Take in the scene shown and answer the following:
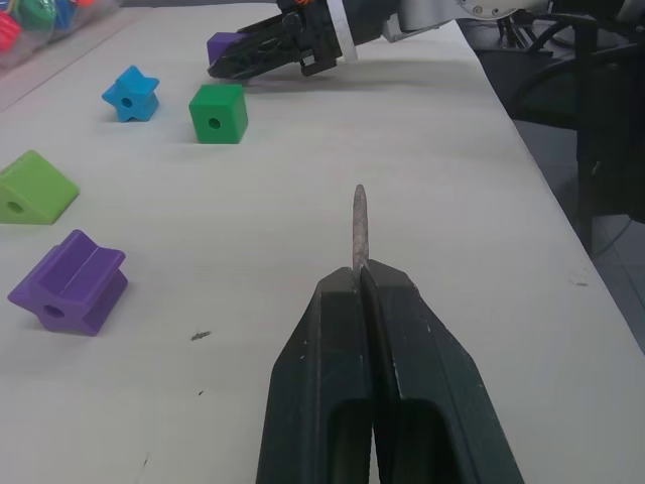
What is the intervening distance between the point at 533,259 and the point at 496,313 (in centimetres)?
4.0

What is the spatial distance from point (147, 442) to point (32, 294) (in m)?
0.07

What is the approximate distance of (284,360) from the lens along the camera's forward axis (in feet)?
0.23

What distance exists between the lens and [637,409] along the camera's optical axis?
130 millimetres

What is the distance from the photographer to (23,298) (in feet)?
0.48

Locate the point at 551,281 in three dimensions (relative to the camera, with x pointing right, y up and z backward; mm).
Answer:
(101, -18, -172)

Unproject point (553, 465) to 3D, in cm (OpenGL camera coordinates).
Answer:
(7.1, -6.8, -11.9)

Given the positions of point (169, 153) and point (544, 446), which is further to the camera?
point (169, 153)

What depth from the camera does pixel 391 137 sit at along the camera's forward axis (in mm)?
264

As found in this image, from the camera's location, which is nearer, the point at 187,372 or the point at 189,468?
the point at 189,468

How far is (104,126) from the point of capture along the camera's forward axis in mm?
292

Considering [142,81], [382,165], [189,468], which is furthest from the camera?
[142,81]

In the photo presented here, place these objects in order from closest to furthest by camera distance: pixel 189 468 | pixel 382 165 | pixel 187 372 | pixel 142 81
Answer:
pixel 189 468 → pixel 187 372 → pixel 382 165 → pixel 142 81

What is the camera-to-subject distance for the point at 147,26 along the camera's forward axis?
481 millimetres

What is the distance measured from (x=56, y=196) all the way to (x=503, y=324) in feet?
0.77

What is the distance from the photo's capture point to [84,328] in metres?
0.15

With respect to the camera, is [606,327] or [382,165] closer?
[606,327]

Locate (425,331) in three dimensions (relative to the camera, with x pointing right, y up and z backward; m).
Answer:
(0.018, -0.016, -0.070)

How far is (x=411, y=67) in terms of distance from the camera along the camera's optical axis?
35.4cm

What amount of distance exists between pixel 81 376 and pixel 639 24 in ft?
1.23

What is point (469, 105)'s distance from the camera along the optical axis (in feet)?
0.97

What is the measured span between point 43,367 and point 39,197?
10.4 cm

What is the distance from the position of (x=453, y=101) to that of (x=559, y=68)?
752mm
